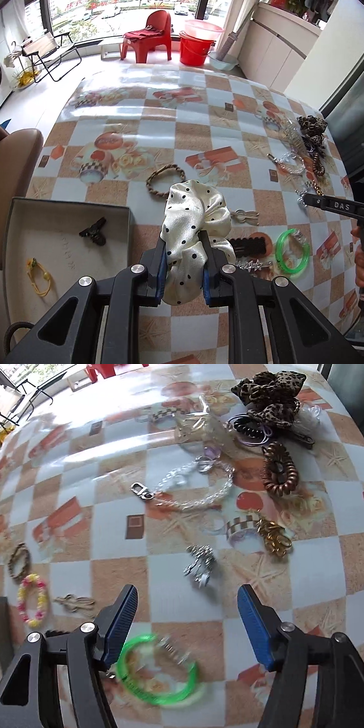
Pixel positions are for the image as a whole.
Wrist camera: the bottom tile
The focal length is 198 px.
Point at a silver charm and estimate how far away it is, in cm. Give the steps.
Pixel: (199, 565)
Edge pixels: (198, 584), (202, 545)
Apparent size = sqrt((202 - 198)**2 + (584 - 545)**2) = 39 px
True size ~ 3.6 cm
Distance from the camera = focal length * true size / apparent size = 198 * 3.6 / 39 = 18.3 cm
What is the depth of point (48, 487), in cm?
23.3
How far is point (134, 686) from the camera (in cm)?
15.4
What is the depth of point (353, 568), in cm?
15.3
